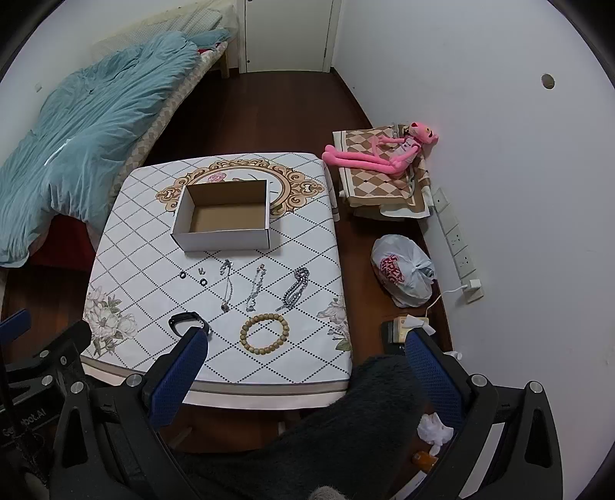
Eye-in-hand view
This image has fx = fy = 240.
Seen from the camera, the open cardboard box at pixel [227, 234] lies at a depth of 39.7 centimetres.
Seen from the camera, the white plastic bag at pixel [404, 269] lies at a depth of 76.1 centimetres.
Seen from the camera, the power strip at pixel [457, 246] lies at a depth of 72.8 centimetres.
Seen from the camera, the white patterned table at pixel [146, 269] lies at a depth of 41.4 centimetres.
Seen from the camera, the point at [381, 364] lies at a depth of 36.5 centimetres.
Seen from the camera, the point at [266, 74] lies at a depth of 180.1 centimetres.
